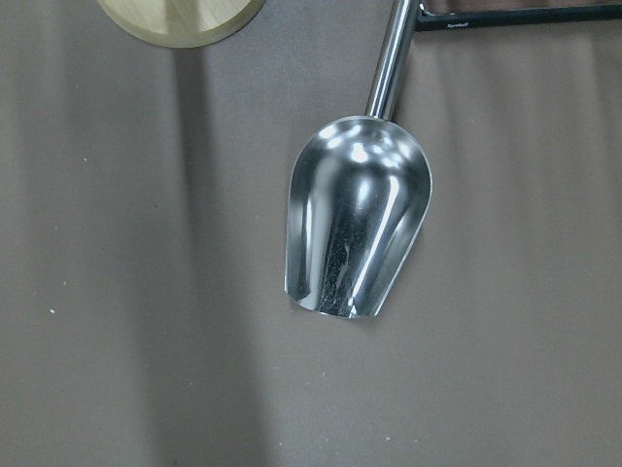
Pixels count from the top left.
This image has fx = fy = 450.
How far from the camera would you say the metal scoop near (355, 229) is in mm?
318
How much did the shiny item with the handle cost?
The photo can't show what it cost, so I can't tell.
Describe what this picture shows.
A shiny metal scoop lies on a plain grey-brown surface, with part of a round, pale wooden-looking object at the top left and a dark bar at the top right.
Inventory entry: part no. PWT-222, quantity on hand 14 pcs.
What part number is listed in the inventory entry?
PWT-222
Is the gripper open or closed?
Can't tell; no gripper jaws are clearly visible.
